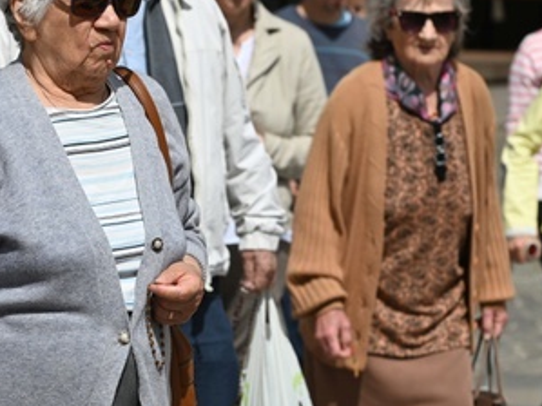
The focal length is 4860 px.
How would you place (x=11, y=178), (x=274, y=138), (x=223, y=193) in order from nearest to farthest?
1. (x=11, y=178)
2. (x=223, y=193)
3. (x=274, y=138)

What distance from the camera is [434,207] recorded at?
13240 millimetres

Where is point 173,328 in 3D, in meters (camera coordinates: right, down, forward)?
(-0.18, 0.24, 9.08)

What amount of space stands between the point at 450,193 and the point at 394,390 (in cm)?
56

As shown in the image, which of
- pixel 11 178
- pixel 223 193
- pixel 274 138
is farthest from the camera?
pixel 274 138

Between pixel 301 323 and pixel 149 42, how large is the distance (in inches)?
61.4

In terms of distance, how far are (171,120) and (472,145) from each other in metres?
4.10

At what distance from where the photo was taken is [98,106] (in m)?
8.83

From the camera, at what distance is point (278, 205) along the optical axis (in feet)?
42.7

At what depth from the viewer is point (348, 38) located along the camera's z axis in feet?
57.2

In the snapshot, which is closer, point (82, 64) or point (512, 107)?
point (82, 64)

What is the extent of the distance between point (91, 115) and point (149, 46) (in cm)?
351

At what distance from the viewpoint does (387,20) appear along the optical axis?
44.2 feet

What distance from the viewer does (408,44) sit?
13.3m

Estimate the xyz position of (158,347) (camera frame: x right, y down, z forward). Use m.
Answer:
(-0.20, 0.26, 8.82)

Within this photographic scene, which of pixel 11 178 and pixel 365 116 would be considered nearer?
pixel 11 178

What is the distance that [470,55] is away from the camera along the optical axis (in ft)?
141

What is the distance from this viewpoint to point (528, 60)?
18.1 m

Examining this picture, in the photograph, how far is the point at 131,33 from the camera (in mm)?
12201

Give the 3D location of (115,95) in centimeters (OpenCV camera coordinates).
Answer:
(-29, -20, 893)

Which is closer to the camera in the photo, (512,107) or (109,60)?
(109,60)

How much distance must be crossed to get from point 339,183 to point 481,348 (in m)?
1.33

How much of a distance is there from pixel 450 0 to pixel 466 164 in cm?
45
